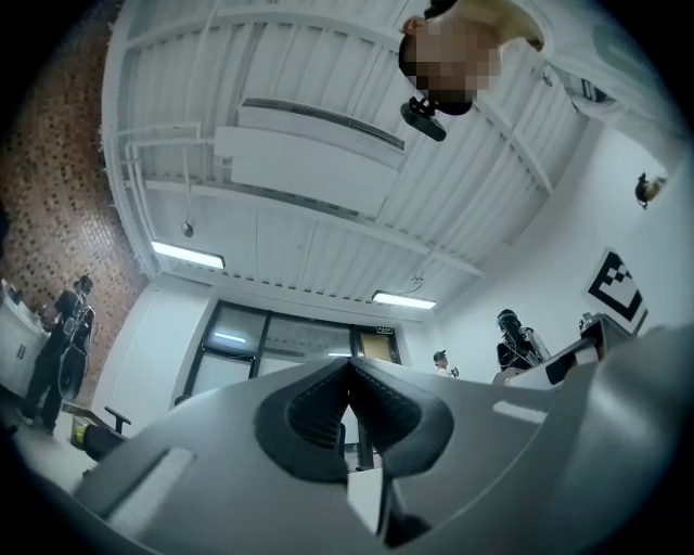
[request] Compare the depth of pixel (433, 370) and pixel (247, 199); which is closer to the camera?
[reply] Pixel (247, 199) sits closer.
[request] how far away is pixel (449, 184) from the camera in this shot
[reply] Estimated at 165cm.
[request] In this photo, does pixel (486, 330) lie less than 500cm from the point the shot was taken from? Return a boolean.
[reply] True
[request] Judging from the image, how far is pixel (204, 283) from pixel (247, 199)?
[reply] Roughly 189cm in a straight line.
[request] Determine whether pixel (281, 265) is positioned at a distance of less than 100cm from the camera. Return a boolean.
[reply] False
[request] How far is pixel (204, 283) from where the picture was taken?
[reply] I'd estimate 228cm.
